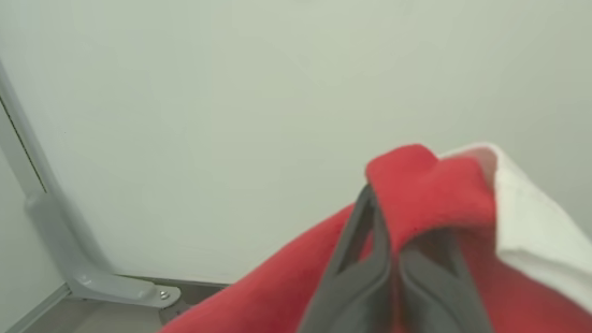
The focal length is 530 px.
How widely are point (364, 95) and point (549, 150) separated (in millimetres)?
228

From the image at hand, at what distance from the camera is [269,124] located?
0.72 meters

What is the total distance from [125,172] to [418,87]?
0.50m

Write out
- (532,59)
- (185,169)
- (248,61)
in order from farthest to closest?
(185,169)
(248,61)
(532,59)

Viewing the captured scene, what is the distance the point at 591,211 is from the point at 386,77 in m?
0.29

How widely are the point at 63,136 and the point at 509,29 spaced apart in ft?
2.27

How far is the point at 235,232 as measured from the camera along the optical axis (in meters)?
0.84

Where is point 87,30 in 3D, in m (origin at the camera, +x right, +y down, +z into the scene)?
(-0.271, -0.181, 0.785)

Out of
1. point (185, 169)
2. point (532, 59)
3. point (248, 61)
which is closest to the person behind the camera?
point (532, 59)

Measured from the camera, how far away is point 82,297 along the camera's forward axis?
977mm

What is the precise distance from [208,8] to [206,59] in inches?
2.64

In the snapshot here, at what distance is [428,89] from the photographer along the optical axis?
596 millimetres

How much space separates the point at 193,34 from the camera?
710 millimetres

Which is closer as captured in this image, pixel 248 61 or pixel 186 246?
pixel 248 61

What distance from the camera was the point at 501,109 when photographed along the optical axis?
1.853 feet

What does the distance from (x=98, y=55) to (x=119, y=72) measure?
1.42 inches

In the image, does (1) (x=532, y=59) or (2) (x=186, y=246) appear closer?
(1) (x=532, y=59)

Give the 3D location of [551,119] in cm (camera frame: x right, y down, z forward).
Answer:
(28.0, -5.3, 54.3)

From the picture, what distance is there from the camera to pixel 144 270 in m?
0.98

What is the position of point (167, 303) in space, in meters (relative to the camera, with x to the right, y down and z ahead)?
(-0.199, 0.218, 0.896)

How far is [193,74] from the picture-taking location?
739 millimetres

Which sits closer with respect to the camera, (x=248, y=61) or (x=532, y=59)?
(x=532, y=59)

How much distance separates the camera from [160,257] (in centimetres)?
95.1
